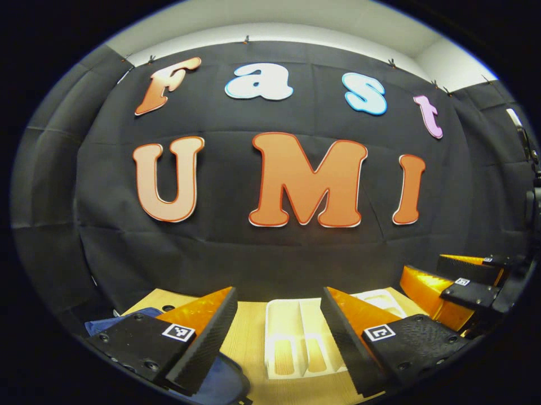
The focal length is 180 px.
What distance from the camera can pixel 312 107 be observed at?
0.486 meters

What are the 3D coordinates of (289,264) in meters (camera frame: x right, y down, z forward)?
(0.063, 0.239, 0.574)

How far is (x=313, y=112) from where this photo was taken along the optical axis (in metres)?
0.491

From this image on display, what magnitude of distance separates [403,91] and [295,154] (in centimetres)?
61.3

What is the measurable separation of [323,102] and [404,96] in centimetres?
40.7

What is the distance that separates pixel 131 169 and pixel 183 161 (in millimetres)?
259

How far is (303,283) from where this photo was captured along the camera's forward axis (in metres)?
0.590

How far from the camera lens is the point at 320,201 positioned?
0.516 metres

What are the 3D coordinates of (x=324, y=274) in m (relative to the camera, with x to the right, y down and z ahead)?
(0.192, 0.297, 0.581)

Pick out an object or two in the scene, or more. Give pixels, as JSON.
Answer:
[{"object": "schoolbag", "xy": [225, 383]}, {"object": "table", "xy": [247, 343]}]

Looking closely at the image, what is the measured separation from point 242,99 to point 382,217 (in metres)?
0.655

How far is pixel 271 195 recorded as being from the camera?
53.2 cm

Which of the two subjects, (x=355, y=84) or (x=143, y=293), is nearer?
(x=355, y=84)

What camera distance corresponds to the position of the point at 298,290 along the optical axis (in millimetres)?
598

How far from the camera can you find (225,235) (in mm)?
575

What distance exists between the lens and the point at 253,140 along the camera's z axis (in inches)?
19.69
